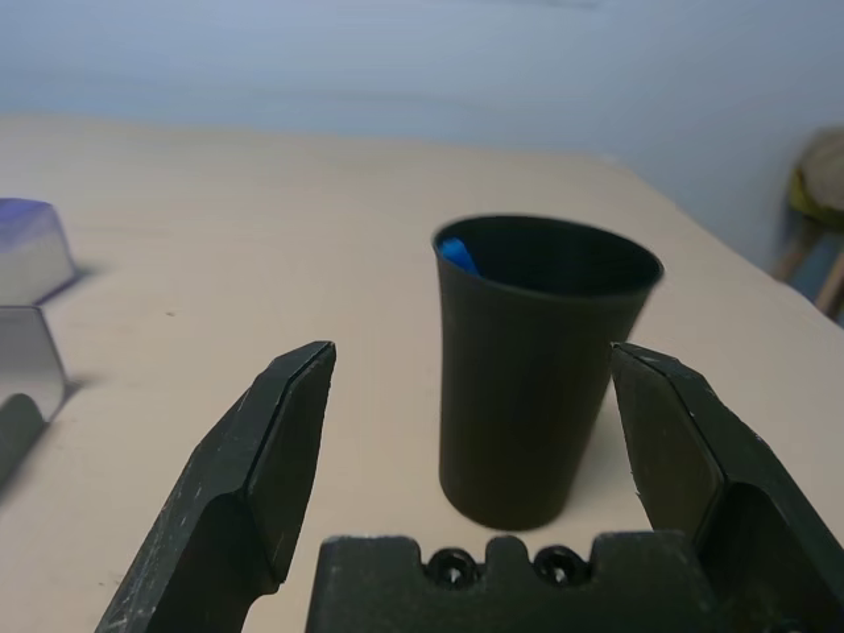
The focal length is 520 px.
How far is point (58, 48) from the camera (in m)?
1.180
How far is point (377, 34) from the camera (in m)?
1.185
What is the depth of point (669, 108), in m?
1.278
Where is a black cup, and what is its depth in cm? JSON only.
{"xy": [541, 383], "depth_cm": 17.2}
